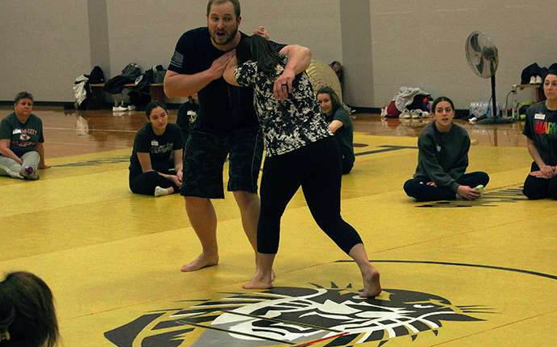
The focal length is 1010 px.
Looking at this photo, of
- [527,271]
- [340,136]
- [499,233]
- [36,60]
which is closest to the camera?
[527,271]

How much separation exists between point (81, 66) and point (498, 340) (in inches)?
821

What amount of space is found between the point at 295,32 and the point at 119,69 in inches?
226

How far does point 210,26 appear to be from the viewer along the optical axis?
5862 millimetres

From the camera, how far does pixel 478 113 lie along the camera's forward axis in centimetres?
1640

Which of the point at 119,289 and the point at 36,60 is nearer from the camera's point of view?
the point at 119,289

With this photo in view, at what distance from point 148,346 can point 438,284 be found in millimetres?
1814

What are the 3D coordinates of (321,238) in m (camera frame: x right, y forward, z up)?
(0.31, 7.46, -0.48)

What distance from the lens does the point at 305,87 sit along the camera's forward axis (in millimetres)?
5634

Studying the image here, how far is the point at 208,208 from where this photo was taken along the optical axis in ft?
21.5

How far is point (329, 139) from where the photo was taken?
18.4 ft

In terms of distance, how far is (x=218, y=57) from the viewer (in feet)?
19.6

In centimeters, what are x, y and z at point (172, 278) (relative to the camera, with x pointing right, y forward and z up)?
(-68, 642, -67)

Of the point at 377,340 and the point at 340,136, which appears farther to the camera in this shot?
the point at 340,136

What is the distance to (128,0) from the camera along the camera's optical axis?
75.1 ft

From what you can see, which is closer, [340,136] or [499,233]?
[499,233]

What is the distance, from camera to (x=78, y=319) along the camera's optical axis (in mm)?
5569

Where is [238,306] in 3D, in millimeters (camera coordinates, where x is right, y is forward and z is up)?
(-223, 5626, -742)

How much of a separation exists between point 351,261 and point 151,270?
52.1 inches

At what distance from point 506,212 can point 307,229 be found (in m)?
1.61

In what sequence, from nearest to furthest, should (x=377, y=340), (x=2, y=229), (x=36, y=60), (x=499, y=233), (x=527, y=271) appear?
(x=377, y=340)
(x=527, y=271)
(x=499, y=233)
(x=2, y=229)
(x=36, y=60)

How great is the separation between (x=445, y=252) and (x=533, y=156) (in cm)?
232

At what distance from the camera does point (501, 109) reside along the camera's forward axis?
1646 centimetres
